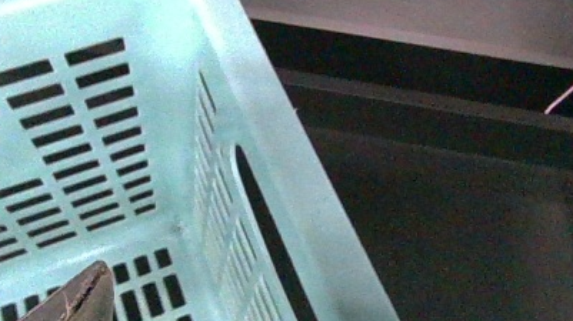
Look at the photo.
[request] How far left/right must the TCP travel to sit in line with the basket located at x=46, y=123, in millimeters?
[reply] 124 millimeters to the left.
[request] Would the hand remain short of the basket following a 320 millimeters forward move along its axis? Write 1 for yes and 0 for no.
[reply] 0
